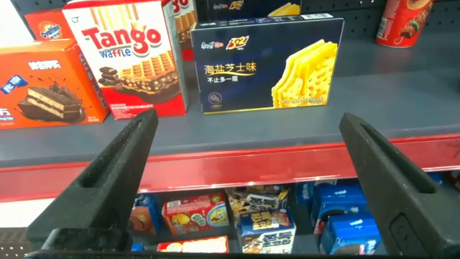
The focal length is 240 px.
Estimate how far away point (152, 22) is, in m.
0.21
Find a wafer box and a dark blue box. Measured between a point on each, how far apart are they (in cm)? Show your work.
Wafer box: pixel (123, 57), depth ~ 23.1 cm
Dark blue box: pixel (267, 65), depth ~ 24.9 cm
Offset in the image plane ~ 14.5 cm
Depth offset = 24.9 - 23.1 = 1.8 cm
Straight-line distance = sqrt(offset in the image plane**2 + depth offset**2) = sqrt(14.5**2 + 1.8**2) = 14.6 cm
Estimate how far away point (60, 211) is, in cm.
6.8
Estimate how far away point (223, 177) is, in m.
0.24
